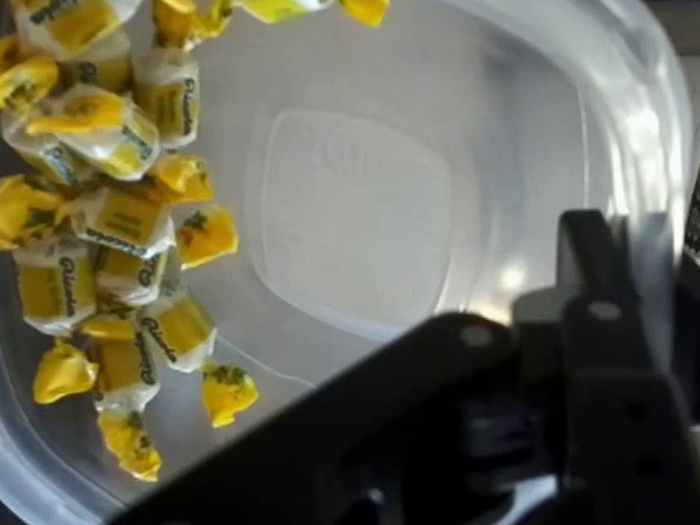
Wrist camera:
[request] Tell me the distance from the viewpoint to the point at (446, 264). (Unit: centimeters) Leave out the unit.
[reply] 22.2
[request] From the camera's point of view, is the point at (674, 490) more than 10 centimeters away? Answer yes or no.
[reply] No
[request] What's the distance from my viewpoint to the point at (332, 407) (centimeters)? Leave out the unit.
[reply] 10.8
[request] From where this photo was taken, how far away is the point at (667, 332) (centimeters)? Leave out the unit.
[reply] 14.7
